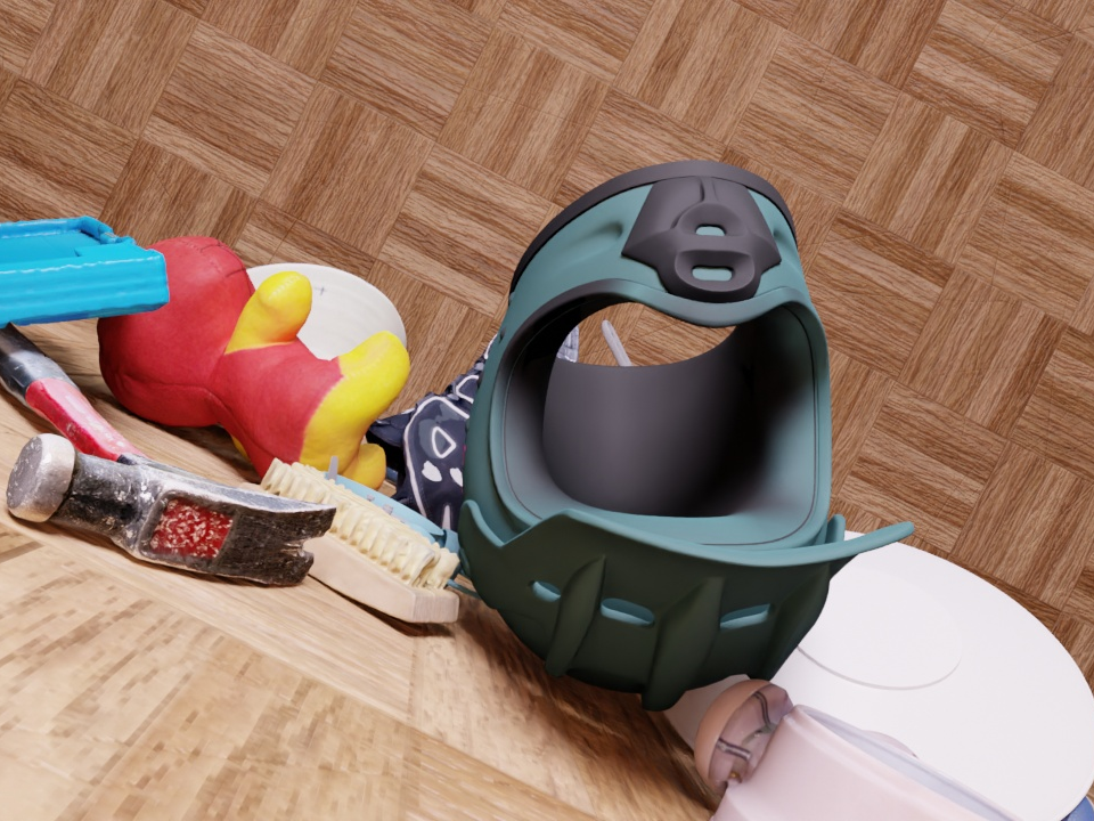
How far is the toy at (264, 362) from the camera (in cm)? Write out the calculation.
Edges: (97, 323), (385, 461)
True size ≈ 19.7 cm
Size in the image = √((385 − 97)² + (461 − 323)²) = 319 px
Focal length ≈ 1050 px
Depth = focal length × true size ÷ size in the image = 1050 × 19.7 ÷ 319 = 64.8 cm
